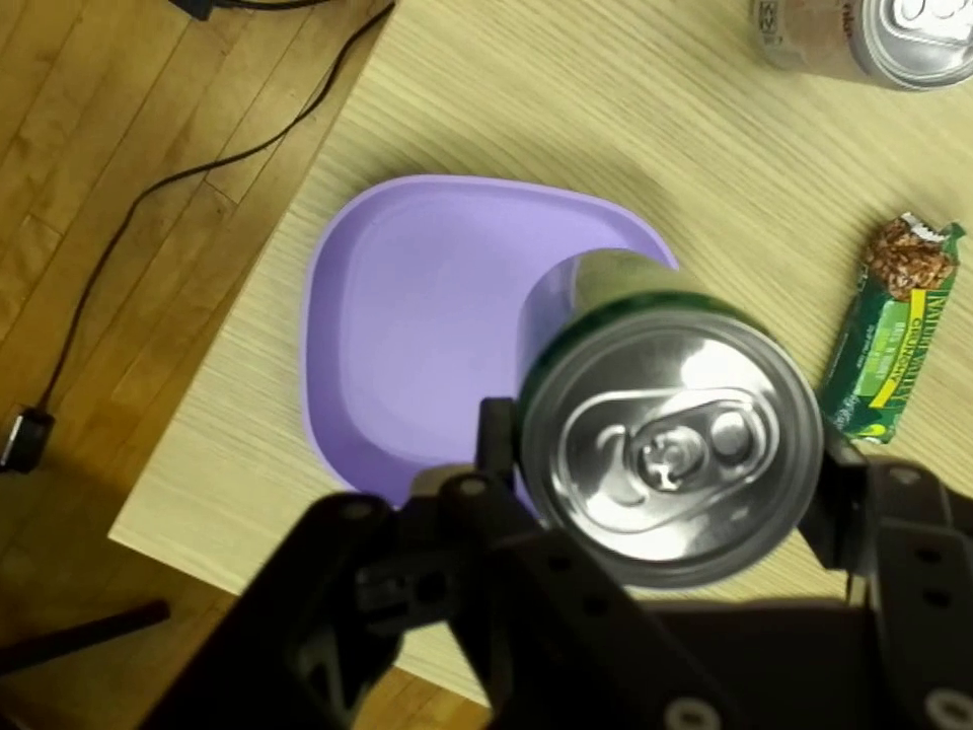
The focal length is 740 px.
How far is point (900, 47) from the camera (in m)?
0.240
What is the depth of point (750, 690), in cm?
8.3
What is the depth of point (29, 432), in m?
1.253
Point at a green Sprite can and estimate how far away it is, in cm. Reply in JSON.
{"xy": [669, 414], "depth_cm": 12.8}
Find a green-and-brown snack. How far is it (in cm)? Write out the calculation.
Pixel: (912, 257)
Opposite edges: (848, 312), (931, 340)
Apparent size = sqrt((931 - 848)^2 + (340 - 312)^2) = 88 px
Real size: about 4.2 cm
Distance from the camera = focal length * real size / apparent size = 740 * 4.2 / 88 = 35.3 cm
